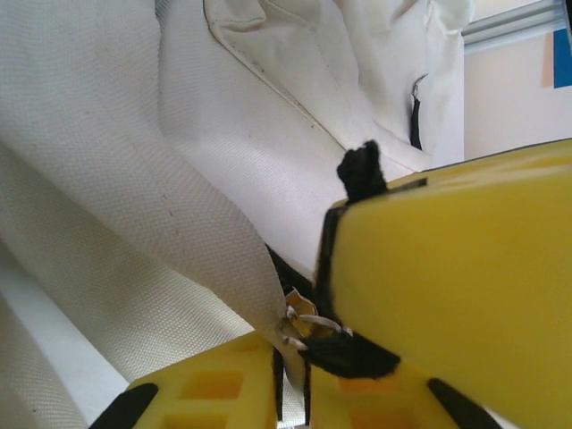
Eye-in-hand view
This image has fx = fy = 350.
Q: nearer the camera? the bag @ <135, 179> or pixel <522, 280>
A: pixel <522, 280>
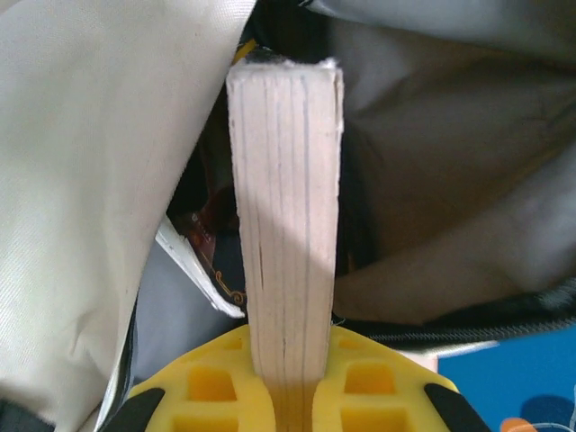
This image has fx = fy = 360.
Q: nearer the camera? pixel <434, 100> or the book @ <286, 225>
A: the book @ <286, 225>
